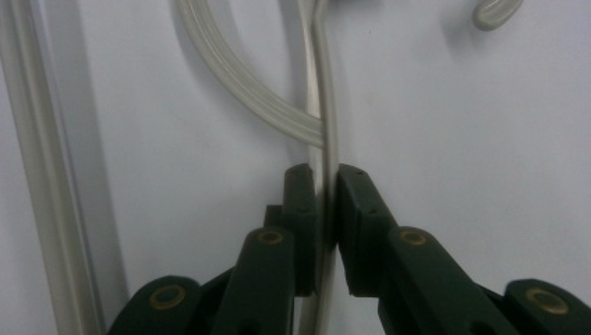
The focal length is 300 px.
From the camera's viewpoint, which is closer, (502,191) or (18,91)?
(18,91)

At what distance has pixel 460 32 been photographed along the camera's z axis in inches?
4.95

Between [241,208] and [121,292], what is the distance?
5.0cm

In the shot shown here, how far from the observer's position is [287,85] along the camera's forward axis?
0.371 feet

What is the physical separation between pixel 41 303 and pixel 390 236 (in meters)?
0.105

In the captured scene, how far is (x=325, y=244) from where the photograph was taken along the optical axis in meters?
0.091

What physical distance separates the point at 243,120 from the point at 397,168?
0.063 m

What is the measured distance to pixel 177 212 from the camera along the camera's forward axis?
11.0 cm

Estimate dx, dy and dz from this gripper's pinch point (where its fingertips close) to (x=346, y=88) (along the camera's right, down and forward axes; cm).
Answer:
(1.1, -3.8, 0.7)

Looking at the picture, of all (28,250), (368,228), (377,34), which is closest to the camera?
(368,228)

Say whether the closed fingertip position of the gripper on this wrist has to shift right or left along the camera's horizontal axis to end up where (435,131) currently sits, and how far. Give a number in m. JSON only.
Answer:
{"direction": "right", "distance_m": 0.048}

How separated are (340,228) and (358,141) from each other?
0.044 m

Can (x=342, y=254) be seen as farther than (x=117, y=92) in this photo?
No

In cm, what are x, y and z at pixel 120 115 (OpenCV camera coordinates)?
(-6.4, -1.9, 11.0)

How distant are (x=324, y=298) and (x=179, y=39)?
104 millimetres

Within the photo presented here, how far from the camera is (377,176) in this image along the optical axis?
119 mm

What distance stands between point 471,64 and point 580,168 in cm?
6.4

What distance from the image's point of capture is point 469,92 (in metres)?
0.125

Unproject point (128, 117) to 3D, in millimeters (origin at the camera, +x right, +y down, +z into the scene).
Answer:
(-61, -18, 111)

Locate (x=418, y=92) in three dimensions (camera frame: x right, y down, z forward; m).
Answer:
(0.050, -0.030, 0.123)

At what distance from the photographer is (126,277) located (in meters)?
0.107

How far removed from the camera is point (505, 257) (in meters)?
0.122

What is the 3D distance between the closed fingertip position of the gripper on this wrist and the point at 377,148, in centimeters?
2.8

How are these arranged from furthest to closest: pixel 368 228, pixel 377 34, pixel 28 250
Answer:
1. pixel 377 34
2. pixel 28 250
3. pixel 368 228

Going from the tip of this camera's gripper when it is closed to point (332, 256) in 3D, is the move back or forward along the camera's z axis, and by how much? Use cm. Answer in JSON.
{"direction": "back", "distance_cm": 2.1}

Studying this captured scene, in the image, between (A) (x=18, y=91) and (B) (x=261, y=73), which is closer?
(A) (x=18, y=91)

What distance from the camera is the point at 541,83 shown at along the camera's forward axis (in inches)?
5.06
